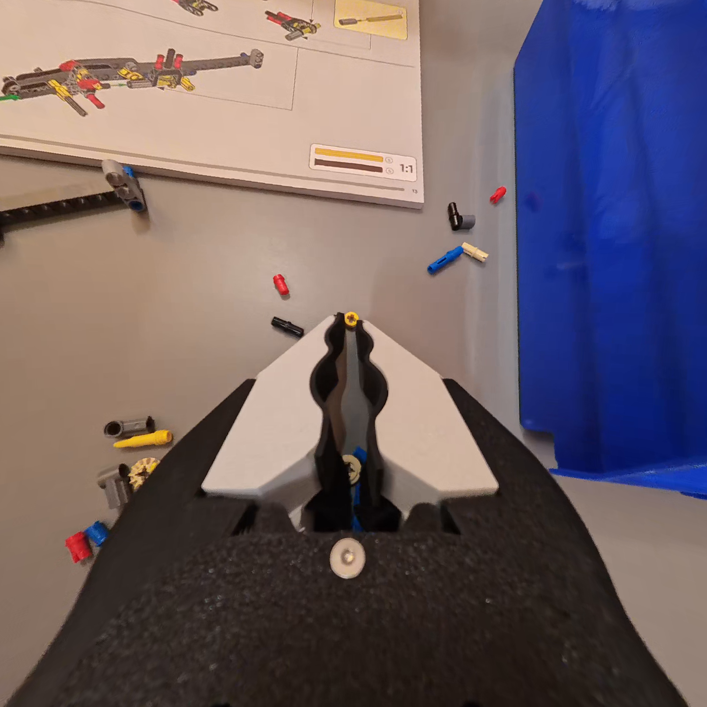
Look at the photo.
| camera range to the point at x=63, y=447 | 12.5 centimeters |
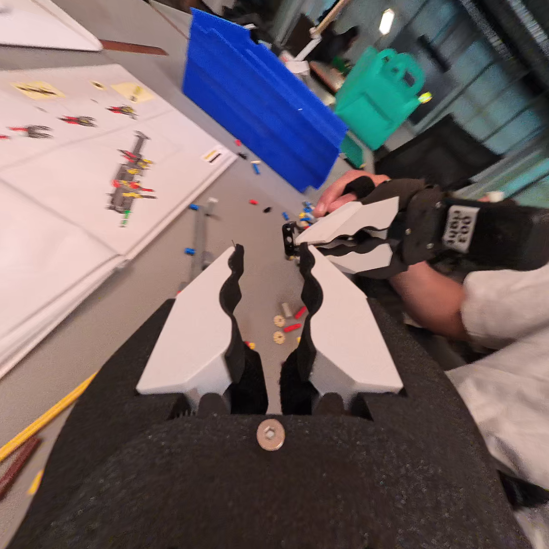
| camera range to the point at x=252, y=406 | 17.8 centimeters |
